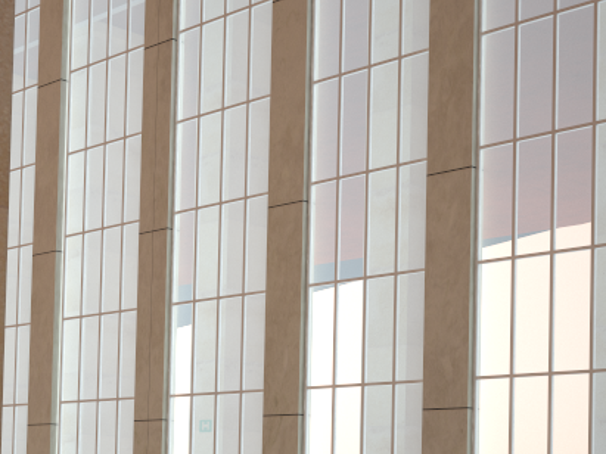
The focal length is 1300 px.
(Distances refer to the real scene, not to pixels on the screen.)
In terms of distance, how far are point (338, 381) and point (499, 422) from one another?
309 centimetres

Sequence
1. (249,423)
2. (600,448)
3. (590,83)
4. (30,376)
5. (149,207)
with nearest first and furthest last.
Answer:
1. (600,448)
2. (590,83)
3. (249,423)
4. (149,207)
5. (30,376)

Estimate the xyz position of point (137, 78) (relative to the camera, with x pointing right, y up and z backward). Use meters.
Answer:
(-3.16, 2.80, -25.45)

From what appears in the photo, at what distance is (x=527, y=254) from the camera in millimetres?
18881

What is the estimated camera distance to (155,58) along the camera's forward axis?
24953 mm

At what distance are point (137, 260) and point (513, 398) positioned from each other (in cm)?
874

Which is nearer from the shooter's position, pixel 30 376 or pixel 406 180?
pixel 406 180

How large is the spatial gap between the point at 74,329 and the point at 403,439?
8507mm

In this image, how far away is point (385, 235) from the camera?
2069cm

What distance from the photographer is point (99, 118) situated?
2609 centimetres

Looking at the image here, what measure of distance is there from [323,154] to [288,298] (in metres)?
2.40

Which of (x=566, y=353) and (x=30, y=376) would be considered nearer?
(x=566, y=353)

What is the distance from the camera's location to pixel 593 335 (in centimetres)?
1795

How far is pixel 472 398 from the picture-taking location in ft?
62.5

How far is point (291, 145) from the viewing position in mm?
22193

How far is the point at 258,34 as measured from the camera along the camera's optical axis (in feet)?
76.7

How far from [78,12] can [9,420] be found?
845 centimetres

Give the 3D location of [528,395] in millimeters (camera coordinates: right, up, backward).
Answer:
(3136, -2354, -18463)

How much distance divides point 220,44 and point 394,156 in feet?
15.7

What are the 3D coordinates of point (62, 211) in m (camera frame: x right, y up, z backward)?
(-4.85, 0.34, -26.46)

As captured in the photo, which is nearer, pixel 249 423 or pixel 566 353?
pixel 566 353

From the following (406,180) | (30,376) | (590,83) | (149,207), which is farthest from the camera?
(30,376)

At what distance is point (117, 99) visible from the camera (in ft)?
84.6
